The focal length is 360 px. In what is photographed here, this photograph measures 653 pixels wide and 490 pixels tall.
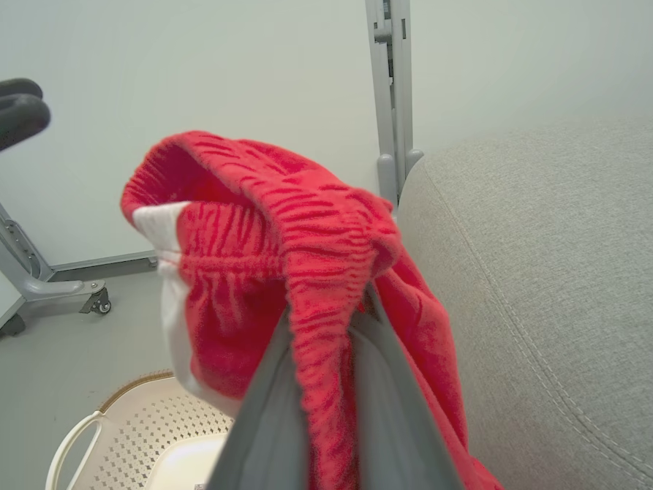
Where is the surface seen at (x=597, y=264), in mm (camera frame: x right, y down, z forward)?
(205, 15, 272)

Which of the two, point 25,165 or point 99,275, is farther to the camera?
point 99,275

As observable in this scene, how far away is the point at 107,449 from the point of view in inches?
18.51

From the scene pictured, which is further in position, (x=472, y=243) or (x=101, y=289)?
(x=101, y=289)

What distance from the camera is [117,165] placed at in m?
0.815

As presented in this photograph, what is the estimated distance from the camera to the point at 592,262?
0.900ft

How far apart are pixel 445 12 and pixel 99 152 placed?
0.790 meters

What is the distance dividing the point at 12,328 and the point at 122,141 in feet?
1.845

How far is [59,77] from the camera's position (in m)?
0.704

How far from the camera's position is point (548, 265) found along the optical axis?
0.952ft

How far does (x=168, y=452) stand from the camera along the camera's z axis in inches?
21.70

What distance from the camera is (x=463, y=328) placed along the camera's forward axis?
0.320 metres

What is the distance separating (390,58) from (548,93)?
0.346 meters

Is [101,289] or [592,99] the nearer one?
[592,99]

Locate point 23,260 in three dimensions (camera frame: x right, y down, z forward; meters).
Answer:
(-0.769, 0.040, 0.875)

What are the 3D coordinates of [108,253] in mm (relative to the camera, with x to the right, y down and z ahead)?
(-590, 23, 951)

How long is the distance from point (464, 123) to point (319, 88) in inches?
12.80

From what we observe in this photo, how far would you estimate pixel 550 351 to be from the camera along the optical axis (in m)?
0.245

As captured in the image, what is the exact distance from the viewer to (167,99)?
0.738m

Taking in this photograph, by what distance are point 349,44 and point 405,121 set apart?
0.196 m

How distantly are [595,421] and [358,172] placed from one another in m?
0.695

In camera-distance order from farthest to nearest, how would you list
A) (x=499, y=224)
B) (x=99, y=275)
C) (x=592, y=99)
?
(x=99, y=275) → (x=592, y=99) → (x=499, y=224)

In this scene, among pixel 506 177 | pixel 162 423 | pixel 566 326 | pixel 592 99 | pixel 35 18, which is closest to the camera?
pixel 566 326
